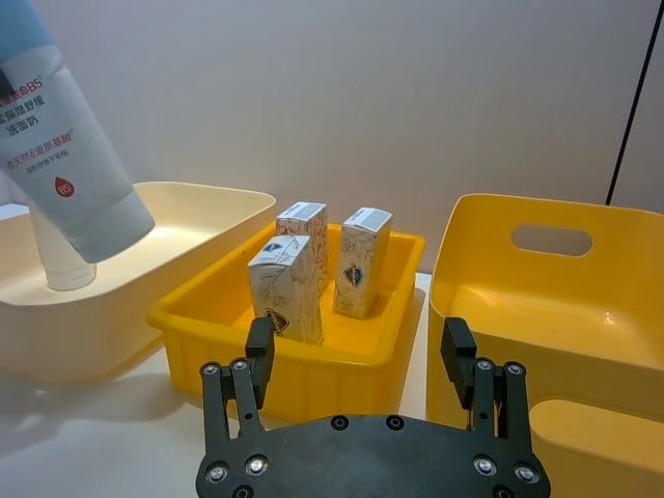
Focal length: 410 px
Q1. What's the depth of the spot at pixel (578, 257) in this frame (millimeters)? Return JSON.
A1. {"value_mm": 435}

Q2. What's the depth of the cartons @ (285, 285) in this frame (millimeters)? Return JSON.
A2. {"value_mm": 299}

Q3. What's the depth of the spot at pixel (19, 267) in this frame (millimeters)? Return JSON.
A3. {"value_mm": 472}

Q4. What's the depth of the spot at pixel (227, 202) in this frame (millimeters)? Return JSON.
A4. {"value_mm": 596}

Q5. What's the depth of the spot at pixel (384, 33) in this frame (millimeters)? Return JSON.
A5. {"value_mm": 451}

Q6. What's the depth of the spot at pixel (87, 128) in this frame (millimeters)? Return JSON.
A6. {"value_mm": 227}

